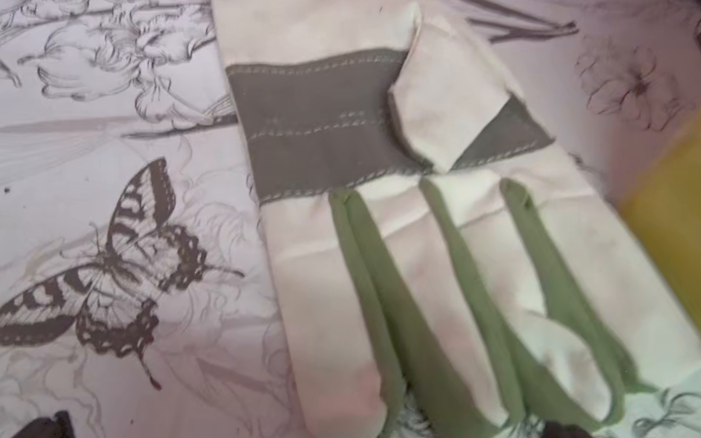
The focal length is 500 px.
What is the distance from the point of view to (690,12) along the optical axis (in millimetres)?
294

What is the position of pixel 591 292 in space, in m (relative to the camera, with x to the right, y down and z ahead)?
(0.083, 0.023, 0.185)

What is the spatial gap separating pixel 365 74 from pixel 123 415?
6.48 inches

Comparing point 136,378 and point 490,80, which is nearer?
point 136,378

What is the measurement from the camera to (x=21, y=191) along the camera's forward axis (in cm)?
19.4

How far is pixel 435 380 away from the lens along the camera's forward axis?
16.5 cm

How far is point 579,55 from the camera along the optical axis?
0.878 ft

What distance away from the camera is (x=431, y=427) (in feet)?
0.56

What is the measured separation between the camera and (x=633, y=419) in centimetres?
17.9

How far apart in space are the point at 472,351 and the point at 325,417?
5.0 centimetres

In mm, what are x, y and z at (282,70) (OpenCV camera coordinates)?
(-34, -67, 233)

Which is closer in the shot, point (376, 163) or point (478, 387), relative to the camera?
point (478, 387)

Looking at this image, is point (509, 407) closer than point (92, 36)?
Yes

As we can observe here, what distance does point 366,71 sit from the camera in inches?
9.29

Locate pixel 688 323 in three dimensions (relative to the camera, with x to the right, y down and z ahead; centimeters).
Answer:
(10.9, 3.1, 17.7)

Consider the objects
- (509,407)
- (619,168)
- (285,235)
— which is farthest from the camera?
(619,168)

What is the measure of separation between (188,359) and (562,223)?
5.71 inches

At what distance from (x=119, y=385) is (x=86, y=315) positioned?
0.091 feet

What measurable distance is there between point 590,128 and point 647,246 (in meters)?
0.06

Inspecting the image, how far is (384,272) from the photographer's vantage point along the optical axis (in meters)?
0.18

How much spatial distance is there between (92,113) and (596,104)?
0.787 feet

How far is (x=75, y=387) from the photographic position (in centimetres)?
16.1

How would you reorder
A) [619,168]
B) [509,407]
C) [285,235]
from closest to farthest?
[509,407], [285,235], [619,168]
